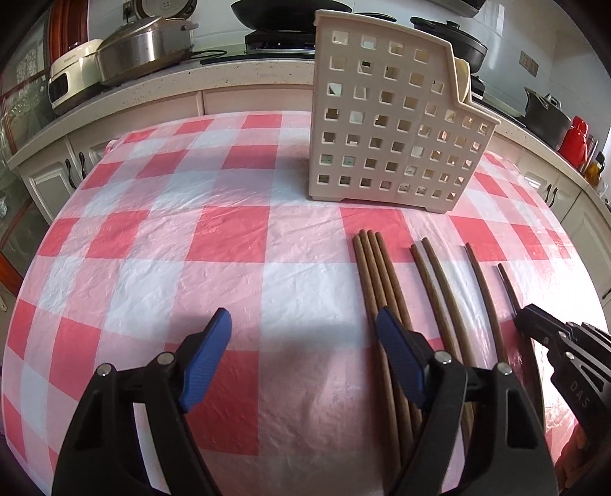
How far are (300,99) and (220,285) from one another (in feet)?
1.081

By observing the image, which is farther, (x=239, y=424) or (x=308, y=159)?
(x=308, y=159)

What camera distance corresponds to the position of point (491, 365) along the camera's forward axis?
0.107m

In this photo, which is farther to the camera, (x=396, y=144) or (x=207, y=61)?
(x=207, y=61)

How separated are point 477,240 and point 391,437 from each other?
18.6 cm

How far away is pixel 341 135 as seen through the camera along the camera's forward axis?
0.480ft

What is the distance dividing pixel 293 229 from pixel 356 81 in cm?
11.3

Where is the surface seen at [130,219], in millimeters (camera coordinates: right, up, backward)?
(-158, 29, -171)

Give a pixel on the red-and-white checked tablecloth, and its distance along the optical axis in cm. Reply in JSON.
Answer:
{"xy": [228, 237], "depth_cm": 16.4}

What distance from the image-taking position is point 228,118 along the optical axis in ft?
1.055

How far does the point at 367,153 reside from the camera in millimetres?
157

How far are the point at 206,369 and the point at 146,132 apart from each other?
0.412 metres

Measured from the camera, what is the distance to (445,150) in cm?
14.5

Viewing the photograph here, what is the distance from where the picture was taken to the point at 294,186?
0.677 ft

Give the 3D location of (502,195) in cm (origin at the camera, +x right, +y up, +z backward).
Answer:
(28.9, 8.1, -24.8)

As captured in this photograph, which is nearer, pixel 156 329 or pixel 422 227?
pixel 156 329

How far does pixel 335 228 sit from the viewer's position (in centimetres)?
17.5

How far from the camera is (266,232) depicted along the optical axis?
0.168 m
